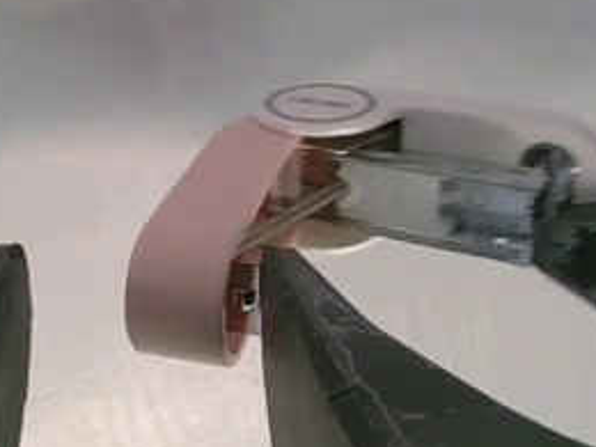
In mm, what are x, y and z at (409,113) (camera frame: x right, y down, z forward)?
(20, -21, 187)

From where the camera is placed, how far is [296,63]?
236 mm

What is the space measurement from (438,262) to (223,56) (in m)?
0.083

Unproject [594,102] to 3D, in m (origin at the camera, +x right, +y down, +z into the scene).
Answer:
(0.082, -0.035, 0.289)

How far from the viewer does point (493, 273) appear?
0.912 ft

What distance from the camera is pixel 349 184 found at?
0.603 ft

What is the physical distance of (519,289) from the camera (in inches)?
11.16

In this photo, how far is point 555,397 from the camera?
0.297m

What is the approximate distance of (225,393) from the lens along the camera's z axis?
23.8cm

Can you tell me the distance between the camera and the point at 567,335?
29.6 cm

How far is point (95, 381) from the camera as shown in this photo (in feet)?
0.721

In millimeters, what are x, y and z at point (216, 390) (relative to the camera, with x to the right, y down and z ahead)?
(-20, 39, 237)

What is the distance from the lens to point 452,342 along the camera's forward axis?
274 mm
